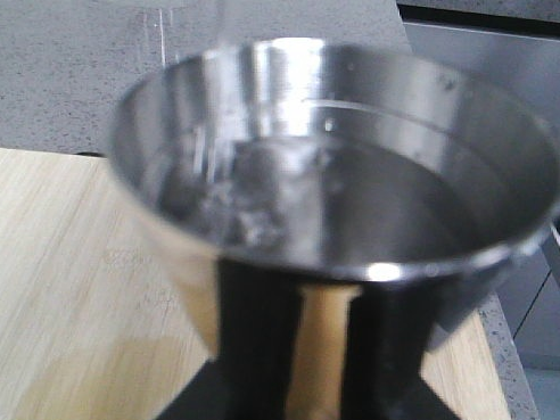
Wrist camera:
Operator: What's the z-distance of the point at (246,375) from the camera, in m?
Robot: approximately 0.072 meters
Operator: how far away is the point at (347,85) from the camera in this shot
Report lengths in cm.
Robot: approximately 11.3 centimeters
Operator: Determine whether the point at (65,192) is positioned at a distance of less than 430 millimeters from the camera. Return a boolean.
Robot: true
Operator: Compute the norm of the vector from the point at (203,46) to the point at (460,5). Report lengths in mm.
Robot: approximately 388 millimeters
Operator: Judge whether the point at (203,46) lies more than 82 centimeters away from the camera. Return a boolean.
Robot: false
